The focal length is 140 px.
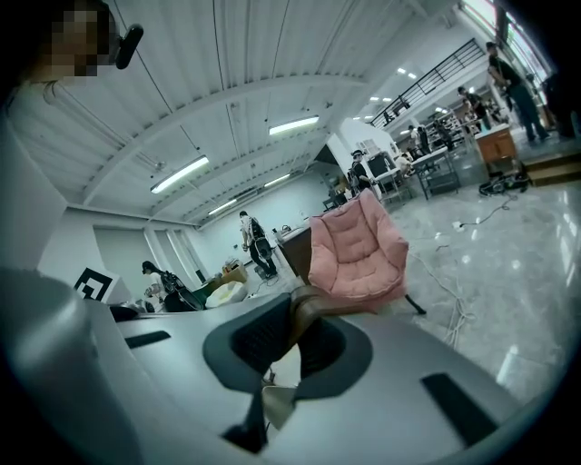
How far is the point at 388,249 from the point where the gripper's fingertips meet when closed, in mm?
789

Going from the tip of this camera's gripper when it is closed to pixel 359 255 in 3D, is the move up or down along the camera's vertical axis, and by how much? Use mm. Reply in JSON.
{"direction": "down", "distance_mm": 150}

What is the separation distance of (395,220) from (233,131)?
3359 millimetres

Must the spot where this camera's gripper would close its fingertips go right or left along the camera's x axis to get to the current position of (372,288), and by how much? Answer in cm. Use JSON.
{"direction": "right", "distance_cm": 44.7}

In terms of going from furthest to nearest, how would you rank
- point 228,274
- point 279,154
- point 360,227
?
point 279,154 > point 228,274 > point 360,227

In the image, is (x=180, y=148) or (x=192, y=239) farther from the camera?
(x=192, y=239)

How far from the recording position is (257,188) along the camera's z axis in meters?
4.59

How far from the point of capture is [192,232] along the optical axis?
14.158 ft

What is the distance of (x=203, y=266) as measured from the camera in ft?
14.15

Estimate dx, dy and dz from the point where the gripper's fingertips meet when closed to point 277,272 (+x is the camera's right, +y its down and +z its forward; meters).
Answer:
(-0.323, 0.920, 2.957)

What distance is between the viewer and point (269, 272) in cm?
296.8

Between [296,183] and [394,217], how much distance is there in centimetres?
339.5

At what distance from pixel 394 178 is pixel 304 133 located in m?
2.69

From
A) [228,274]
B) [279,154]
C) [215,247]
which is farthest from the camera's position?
[215,247]

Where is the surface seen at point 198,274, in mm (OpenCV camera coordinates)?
(-3198, 1541, 4044)

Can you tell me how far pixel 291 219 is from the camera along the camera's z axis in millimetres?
4673

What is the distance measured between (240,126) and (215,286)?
3.80 m

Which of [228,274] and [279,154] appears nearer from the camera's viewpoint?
[228,274]

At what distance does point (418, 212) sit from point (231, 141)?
3.69 meters

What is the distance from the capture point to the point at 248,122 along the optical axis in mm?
2047

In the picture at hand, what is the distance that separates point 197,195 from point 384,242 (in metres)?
4.45

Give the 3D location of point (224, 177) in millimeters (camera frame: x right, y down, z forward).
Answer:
(-1883, -1472, 3492)

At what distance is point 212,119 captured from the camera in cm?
157.1

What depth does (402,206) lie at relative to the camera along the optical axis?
243.4 cm

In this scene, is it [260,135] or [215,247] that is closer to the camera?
[260,135]

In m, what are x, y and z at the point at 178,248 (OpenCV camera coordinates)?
(-3.530, 0.579, 3.538)

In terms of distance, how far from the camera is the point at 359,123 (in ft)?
11.93
